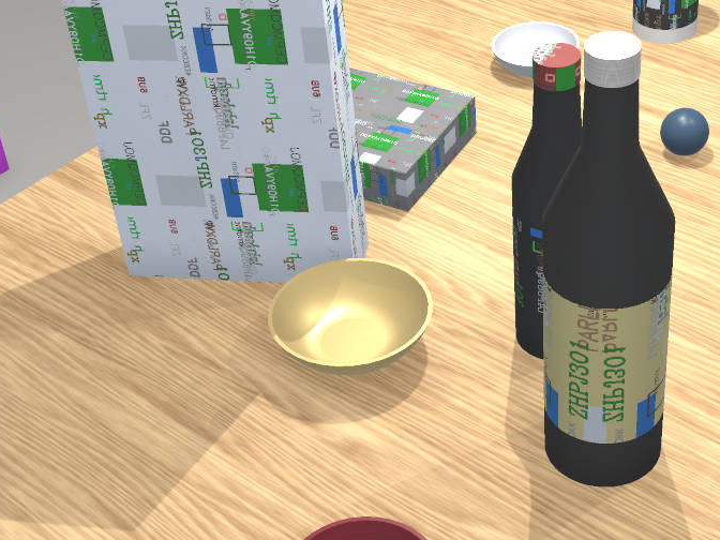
Q: distance from the bottle at pixel 606,285 to the bowl at pixel 525,40 (centimetres)? Tell me briefly.
A: 57.4 cm
Q: Which is nearer to us in this shot, the bowl at pixel 525,40 or the point at 230,214? Tell me briefly.
A: The point at 230,214, by the look of it.
Q: Work out how far the ball at pixel 685,132 is from the camera's viewpoint. [centimetres] Tell me briefly.
A: 114.9 cm.
